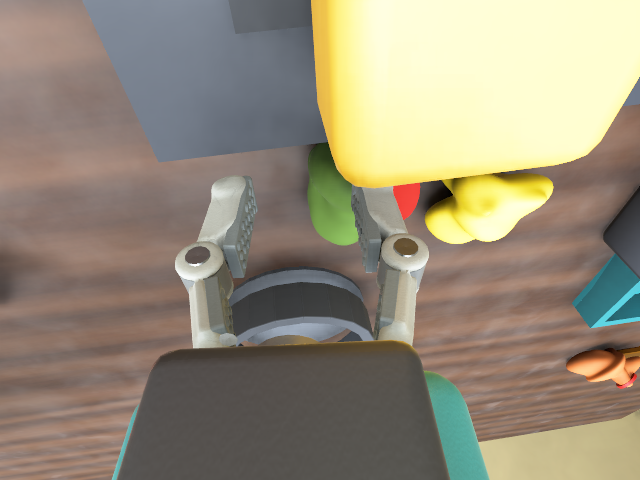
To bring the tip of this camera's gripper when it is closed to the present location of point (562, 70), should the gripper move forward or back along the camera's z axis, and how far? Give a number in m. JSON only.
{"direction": "back", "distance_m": 0.066}

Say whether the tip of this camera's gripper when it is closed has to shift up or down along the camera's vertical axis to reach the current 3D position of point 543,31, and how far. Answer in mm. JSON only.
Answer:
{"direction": "up", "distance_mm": 19}

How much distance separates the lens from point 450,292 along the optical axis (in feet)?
0.987

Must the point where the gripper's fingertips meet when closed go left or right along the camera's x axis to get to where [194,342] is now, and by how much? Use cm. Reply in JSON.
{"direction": "left", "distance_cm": 2.4}

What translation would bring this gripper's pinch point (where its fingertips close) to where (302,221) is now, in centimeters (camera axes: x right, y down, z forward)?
(-0.5, -0.1, 9.7)

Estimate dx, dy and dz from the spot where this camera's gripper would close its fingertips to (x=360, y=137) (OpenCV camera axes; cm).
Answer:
(1.3, -0.6, -6.1)

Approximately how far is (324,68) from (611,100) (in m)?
0.049

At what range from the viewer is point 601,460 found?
2.126 metres

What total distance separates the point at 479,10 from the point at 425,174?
27mm

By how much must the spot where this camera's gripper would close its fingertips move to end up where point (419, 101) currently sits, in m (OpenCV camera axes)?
(0.021, -0.011, -0.065)

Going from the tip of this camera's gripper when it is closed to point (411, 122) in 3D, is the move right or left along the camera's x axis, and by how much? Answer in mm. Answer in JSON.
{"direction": "right", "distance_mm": 21}

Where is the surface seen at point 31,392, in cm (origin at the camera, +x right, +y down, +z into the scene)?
(-27.8, 14.7, 33.5)

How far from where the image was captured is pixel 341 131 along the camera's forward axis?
0.061m

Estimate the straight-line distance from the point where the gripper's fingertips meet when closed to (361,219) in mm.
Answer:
22

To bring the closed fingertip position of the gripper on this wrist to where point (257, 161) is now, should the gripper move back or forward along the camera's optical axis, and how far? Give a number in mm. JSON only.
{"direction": "forward", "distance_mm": 62}

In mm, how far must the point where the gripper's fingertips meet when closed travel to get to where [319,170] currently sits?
26

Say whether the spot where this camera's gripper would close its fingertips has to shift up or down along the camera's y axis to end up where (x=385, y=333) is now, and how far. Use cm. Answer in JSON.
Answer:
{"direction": "down", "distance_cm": 3.3}

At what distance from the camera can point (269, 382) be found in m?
0.037

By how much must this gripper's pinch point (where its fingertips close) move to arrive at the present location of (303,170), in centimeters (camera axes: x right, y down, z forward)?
(-0.3, -2.7, 6.9)

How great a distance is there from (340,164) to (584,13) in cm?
4.1
